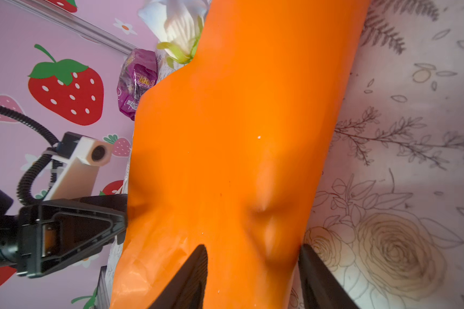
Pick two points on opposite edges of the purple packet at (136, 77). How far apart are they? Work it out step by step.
Real size ~ 18.5 cm
Endpoints: (119, 108), (152, 51)
Apparent size = sqrt((152 - 119)**2 + (108 - 51)**2) = 66 px
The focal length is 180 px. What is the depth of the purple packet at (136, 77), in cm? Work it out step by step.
Depth = focal length * real size / apparent size = 180 * 18.5 / 66 = 50.5 cm
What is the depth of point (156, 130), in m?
0.216
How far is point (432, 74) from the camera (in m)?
0.098
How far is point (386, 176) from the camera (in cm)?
10.6
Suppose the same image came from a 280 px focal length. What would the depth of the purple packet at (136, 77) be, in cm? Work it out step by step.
Depth = focal length * real size / apparent size = 280 * 18.5 / 66 = 78.5 cm
